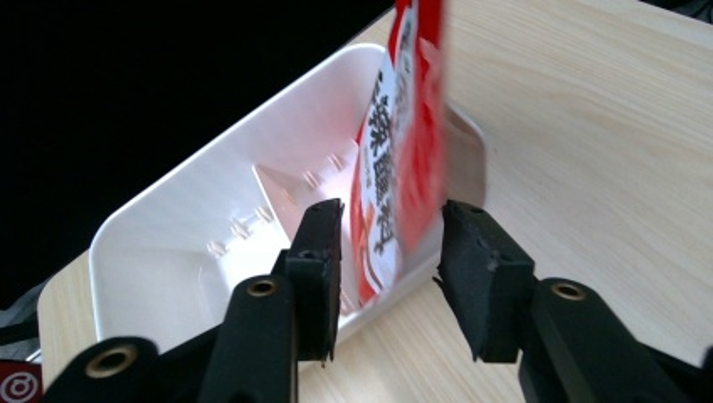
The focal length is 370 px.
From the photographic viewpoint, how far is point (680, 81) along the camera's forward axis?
0.256 m

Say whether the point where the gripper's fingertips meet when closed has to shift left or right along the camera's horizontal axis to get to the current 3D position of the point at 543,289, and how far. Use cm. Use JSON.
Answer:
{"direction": "right", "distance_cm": 2.7}

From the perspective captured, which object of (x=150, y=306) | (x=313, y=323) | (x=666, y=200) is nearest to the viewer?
(x=313, y=323)

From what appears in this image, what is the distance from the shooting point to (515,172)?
265 millimetres

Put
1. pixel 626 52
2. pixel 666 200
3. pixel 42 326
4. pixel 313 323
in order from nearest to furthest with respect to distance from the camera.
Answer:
pixel 313 323 < pixel 666 200 < pixel 626 52 < pixel 42 326

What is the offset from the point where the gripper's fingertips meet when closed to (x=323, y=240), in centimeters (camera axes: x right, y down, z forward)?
(-1.6, 0.2, -3.3)

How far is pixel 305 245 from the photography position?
0.077 meters

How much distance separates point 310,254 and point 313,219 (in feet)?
0.055

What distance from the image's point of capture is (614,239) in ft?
0.736

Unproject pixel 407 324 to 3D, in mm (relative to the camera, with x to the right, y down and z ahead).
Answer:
(34, 82, 242)

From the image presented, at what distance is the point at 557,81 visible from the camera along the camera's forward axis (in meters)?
0.288

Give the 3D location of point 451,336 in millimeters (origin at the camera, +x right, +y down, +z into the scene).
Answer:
(60, 86, 230)

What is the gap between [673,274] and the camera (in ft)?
0.678

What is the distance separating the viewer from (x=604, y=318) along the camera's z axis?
6.1cm

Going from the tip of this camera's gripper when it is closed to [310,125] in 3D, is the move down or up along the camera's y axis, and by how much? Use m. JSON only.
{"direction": "up", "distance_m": 0.063}

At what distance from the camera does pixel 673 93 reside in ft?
0.832

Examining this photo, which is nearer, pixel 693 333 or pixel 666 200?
pixel 693 333

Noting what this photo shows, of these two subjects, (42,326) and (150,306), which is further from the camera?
(42,326)

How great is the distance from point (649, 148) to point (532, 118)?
0.077 m

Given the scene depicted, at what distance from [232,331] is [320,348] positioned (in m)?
0.024

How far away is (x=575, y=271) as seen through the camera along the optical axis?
223 mm

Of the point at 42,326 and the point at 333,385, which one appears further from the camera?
the point at 42,326

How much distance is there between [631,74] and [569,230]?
0.136m

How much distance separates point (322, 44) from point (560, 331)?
116.8cm

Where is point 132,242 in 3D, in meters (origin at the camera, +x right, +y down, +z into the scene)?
(-0.159, 0.029, 0.258)

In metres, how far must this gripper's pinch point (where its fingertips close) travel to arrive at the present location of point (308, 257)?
0.044

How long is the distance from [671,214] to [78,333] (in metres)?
0.476
